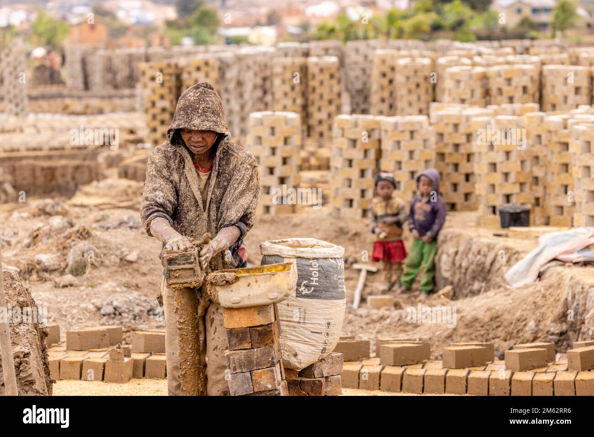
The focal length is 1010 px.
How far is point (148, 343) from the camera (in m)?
8.60
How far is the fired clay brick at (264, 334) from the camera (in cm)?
582.0
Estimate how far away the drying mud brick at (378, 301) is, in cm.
1282.8
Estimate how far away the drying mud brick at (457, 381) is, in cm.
810.9
